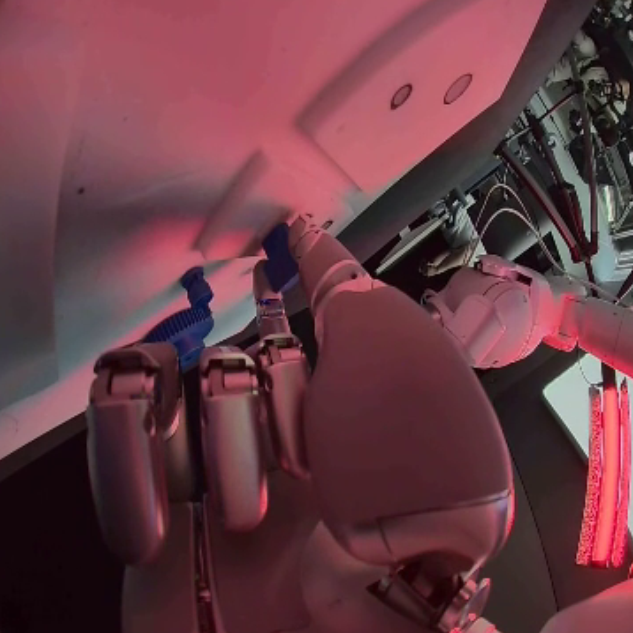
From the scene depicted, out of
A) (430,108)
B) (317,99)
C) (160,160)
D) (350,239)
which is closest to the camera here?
(160,160)

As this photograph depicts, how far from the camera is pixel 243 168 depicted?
8.7cm

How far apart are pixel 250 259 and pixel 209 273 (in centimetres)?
3.3

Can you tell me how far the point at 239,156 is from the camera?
0.264 feet

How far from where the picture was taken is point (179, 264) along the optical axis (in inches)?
4.29

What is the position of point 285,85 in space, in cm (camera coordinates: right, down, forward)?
(-1.1, -6.2, 6.5)

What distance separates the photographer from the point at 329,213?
16.5cm

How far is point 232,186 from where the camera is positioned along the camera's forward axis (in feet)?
0.30

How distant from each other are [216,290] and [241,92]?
0.418 ft

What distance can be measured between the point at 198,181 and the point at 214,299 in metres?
0.11

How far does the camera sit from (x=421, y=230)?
4.329 ft

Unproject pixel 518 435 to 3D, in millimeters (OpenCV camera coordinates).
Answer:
(1690, 795, 1455)

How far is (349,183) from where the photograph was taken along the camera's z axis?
0.16 metres

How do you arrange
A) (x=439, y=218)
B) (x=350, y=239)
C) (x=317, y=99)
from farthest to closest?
(x=439, y=218)
(x=350, y=239)
(x=317, y=99)

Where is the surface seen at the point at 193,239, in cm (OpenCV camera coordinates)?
(-5.8, -2.9, 10.3)

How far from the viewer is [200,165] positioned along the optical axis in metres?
0.07

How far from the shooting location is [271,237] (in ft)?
0.43

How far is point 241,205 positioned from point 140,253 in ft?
0.15

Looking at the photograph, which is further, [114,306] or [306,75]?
[114,306]

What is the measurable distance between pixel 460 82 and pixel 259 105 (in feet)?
0.39

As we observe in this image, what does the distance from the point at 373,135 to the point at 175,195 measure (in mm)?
97

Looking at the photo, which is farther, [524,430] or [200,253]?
[524,430]

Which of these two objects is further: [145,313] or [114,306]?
[145,313]
